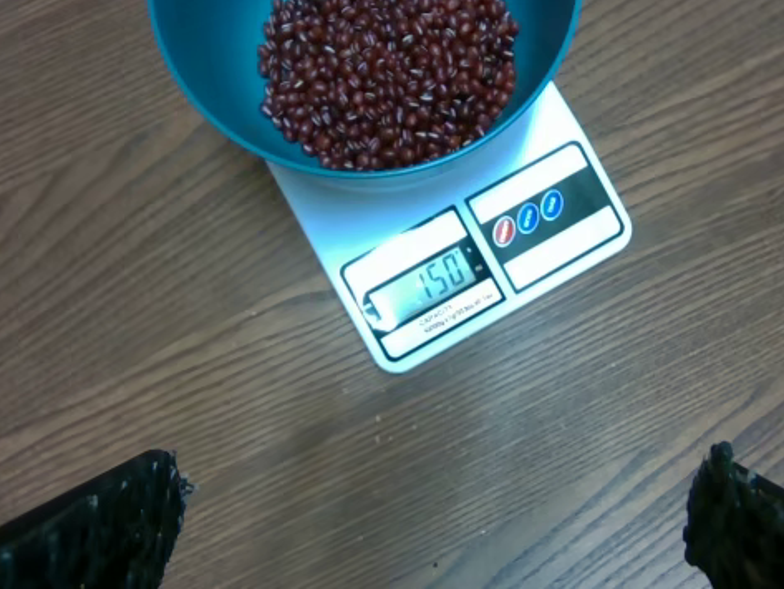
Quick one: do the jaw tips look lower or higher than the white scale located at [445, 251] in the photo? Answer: Lower
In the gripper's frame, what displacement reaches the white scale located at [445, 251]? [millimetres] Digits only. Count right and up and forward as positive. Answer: (1, -31, 187)
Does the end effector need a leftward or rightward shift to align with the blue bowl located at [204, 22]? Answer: left
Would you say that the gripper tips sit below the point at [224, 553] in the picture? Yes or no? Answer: No
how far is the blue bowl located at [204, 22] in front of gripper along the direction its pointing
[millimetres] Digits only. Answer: 185
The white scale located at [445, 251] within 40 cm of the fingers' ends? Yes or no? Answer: Yes
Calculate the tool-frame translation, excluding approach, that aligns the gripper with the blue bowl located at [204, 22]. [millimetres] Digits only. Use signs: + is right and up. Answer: (-102, 75)
